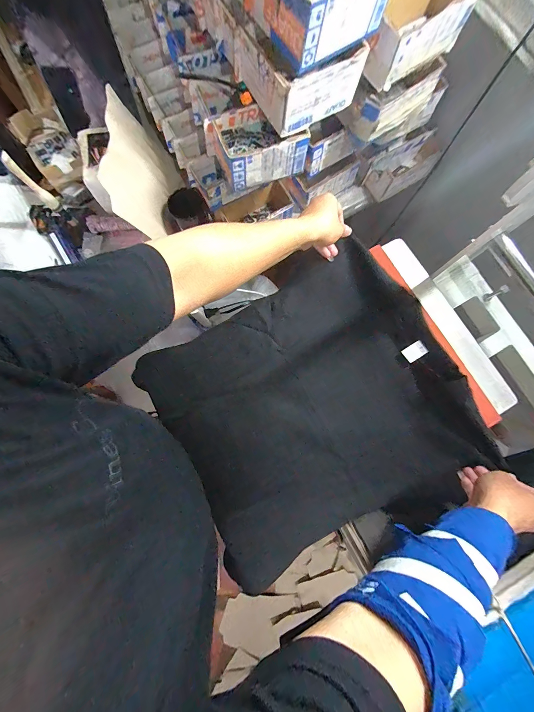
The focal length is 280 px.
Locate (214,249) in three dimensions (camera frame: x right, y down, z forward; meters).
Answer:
(-0.060, -0.121, 0.323)

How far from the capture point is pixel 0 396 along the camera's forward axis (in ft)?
0.599

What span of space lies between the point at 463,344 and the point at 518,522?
31.7cm

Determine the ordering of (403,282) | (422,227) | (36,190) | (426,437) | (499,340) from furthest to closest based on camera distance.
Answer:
(422,227)
(499,340)
(36,190)
(403,282)
(426,437)

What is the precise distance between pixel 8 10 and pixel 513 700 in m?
1.680

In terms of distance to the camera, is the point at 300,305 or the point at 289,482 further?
the point at 300,305

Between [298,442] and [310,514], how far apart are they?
0.383 feet

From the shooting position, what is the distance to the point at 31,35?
79.0 cm

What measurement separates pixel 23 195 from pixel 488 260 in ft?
3.878

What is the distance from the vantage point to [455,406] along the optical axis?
0.437 metres

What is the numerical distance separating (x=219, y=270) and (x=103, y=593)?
309 mm

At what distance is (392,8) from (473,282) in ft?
1.752

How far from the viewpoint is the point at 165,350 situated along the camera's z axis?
547 mm

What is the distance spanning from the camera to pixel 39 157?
725 millimetres

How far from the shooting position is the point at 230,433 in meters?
0.488

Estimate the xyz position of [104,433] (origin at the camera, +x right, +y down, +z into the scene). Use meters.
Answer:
(-0.150, 0.073, 0.254)

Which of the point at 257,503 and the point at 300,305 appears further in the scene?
the point at 300,305

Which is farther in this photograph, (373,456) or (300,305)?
(300,305)

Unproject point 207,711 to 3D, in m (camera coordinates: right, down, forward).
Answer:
(-0.040, 0.241, 0.180)

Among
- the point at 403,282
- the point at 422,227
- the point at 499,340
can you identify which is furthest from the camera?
the point at 422,227

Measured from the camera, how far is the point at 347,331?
52.1 cm

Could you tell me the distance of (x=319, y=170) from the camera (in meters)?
0.658

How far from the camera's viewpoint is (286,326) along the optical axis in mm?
522
